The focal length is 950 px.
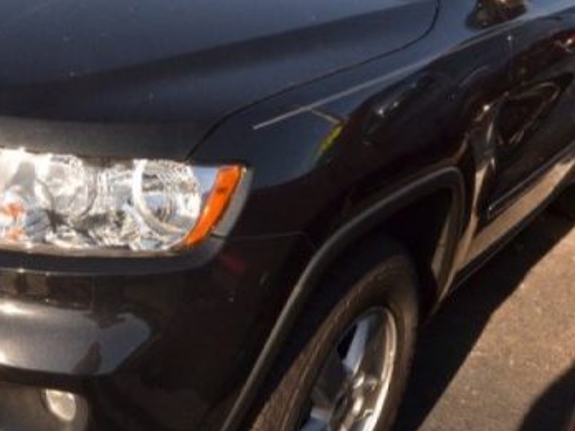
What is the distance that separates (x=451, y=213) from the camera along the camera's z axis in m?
2.55

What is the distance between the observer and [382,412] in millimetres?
2589

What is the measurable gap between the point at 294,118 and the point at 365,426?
40.3 inches

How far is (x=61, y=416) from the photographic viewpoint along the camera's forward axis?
173cm

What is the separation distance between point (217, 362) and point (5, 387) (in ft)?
1.26

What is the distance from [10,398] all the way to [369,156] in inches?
34.8

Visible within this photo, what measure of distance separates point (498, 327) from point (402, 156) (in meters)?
1.85

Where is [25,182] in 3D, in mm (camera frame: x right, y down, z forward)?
(-465, -58, 1654)

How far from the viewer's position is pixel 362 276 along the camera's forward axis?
2159mm

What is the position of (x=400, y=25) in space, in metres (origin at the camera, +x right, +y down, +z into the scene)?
(0.26, -0.45, 2.31)

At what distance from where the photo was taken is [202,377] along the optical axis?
5.68ft

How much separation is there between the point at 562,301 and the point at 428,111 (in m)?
2.15

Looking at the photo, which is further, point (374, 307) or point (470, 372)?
point (470, 372)

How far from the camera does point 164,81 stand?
5.90 feet

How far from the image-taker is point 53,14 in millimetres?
2023

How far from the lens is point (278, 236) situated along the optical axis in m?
1.81

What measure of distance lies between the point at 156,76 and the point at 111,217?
1.00ft

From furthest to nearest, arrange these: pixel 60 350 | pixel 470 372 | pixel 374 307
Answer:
pixel 470 372 → pixel 374 307 → pixel 60 350

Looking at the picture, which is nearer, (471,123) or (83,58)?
(83,58)

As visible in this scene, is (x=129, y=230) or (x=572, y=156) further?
(x=572, y=156)

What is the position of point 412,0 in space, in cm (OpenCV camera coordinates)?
(31, -54, 244)

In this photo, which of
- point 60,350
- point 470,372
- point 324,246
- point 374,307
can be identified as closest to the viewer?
point 60,350

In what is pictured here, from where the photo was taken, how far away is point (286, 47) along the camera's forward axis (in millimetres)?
2048
